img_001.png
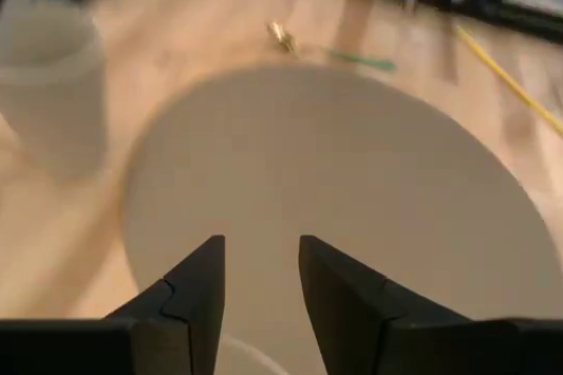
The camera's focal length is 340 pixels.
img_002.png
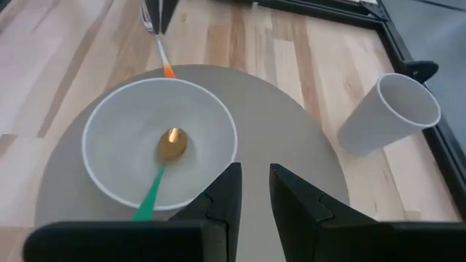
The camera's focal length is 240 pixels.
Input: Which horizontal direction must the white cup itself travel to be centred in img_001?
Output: Right
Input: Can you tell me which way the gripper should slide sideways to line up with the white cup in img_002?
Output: Right
